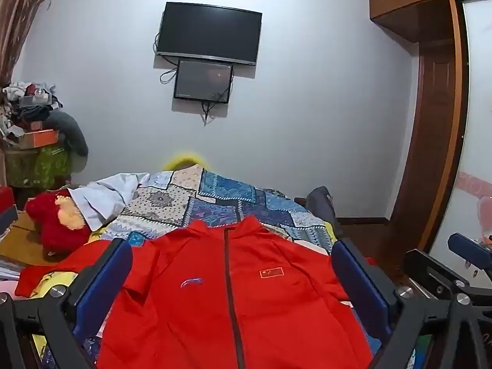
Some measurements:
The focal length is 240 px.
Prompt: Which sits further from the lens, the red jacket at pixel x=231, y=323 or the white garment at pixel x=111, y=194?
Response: The white garment is farther.

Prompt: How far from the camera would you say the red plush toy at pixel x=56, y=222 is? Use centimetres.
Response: Close to 58.9 cm.

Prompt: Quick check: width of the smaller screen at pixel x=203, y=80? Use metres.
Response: About 0.397 m across.

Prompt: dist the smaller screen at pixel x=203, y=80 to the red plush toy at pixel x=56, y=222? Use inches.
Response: Around 53.8 in.

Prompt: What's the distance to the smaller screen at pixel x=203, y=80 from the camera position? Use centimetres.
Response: I'd estimate 163.0 cm.

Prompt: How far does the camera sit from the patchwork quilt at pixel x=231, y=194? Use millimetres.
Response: Maybe 1079 mm.

